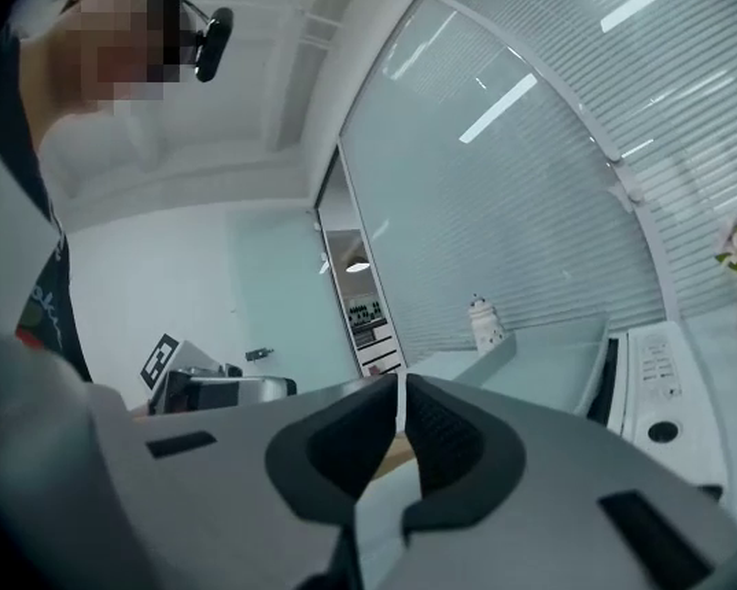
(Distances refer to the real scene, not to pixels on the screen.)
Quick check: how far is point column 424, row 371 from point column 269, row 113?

279.6 centimetres

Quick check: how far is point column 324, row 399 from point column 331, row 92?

215.3 centimetres

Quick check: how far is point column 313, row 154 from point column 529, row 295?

229.9 centimetres

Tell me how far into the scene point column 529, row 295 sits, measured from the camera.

48.3 centimetres

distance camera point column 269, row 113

172.3 centimetres

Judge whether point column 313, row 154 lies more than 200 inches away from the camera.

No

